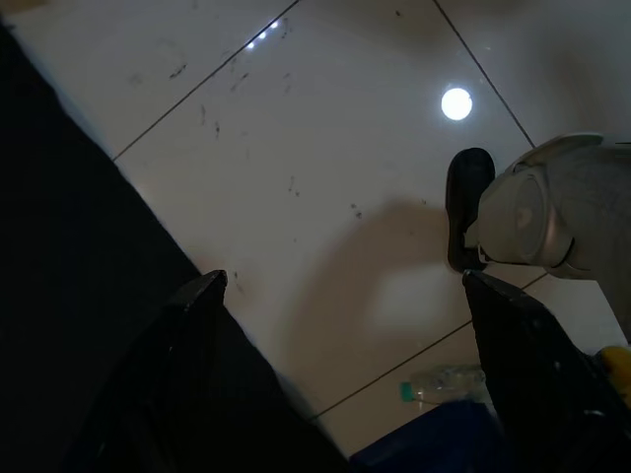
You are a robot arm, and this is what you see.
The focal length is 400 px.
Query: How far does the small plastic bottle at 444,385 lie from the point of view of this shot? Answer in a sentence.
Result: Its depth is about 58.9 cm.
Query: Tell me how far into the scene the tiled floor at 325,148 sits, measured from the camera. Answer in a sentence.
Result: It's 59.6 cm away.
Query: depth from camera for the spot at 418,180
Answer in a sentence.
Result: It's about 58.5 cm away.
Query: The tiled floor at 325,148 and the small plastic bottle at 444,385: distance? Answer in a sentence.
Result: I'd say 39.9 cm.
